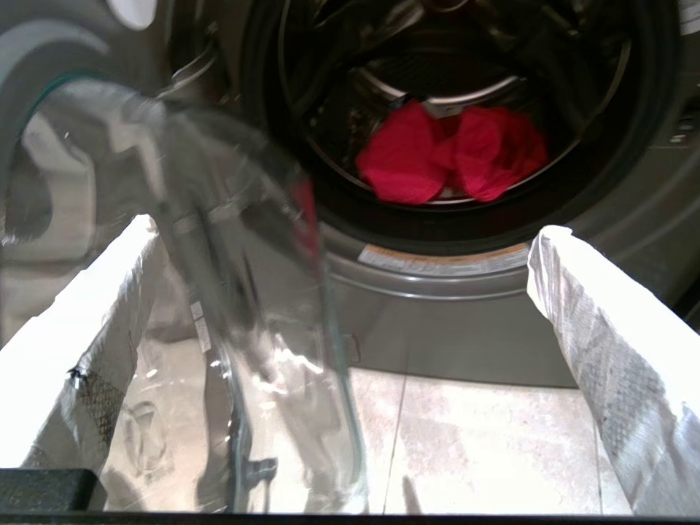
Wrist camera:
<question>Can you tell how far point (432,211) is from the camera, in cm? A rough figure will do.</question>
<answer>67 cm</answer>
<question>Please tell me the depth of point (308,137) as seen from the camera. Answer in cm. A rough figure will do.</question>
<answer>68 cm</answer>
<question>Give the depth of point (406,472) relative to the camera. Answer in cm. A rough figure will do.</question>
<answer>81 cm</answer>
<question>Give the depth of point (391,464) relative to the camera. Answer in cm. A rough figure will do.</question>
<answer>82 cm</answer>
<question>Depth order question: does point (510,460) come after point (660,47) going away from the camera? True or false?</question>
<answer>true</answer>
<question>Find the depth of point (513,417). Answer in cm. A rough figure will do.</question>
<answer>84 cm</answer>
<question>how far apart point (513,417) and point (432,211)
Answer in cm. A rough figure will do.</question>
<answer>42 cm</answer>
